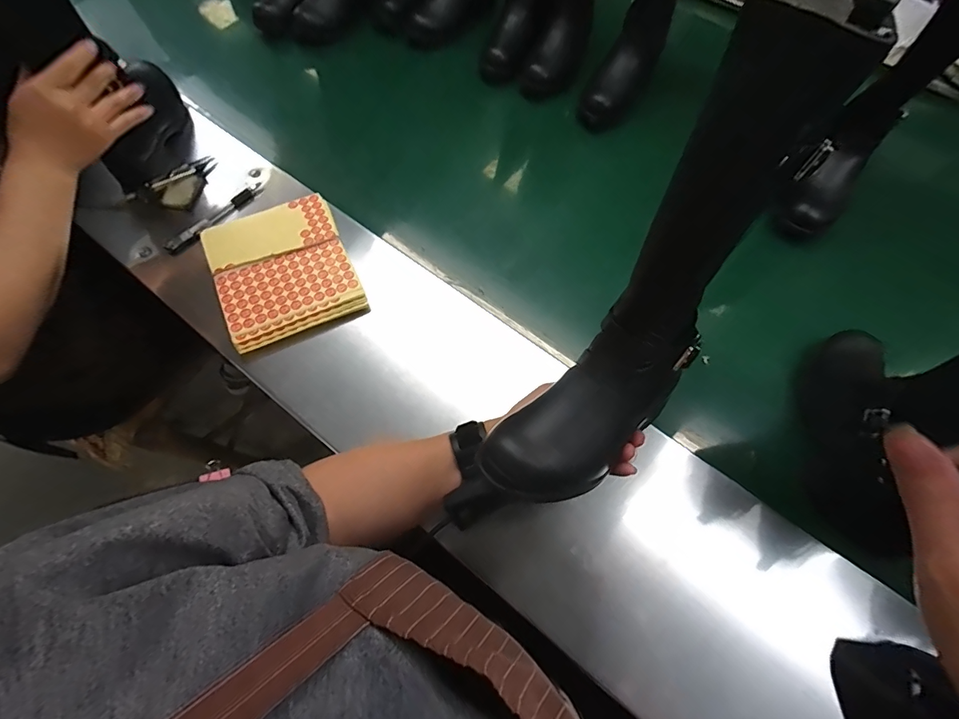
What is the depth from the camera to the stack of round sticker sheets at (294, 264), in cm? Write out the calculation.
Edges: (216, 294), (346, 251)
Physical size across the view ≈ 17.4 cm
Size in the image = √((346 - 216)² + (294 - 251)²) = 137 px
Focal length ≈ 430 px
Depth = focal length · physical size / size in the image = 430 · 17.4 / 137 = 54.6 cm
